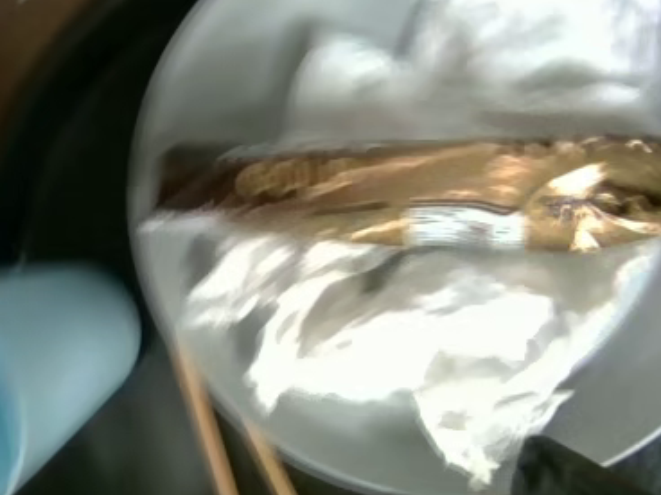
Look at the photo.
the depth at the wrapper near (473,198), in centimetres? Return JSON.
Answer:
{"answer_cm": 16.5}
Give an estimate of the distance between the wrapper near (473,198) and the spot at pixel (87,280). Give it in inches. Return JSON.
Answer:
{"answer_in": 6.1}
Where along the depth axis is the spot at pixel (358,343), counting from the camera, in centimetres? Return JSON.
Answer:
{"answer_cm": 22.4}
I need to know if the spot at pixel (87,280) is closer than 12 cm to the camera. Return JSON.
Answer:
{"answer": false}
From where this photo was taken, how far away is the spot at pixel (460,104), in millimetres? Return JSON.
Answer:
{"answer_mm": 201}
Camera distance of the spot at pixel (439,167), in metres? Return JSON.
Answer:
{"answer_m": 0.162}
